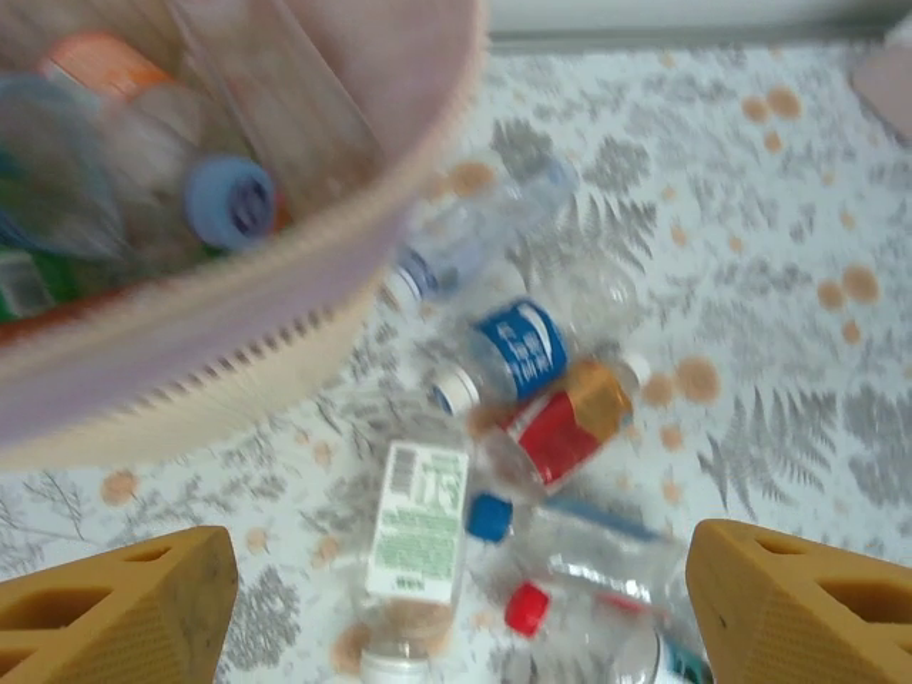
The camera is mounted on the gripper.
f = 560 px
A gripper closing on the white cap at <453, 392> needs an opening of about three centimetres.
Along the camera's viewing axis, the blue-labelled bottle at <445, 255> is forty-one centimetres out.
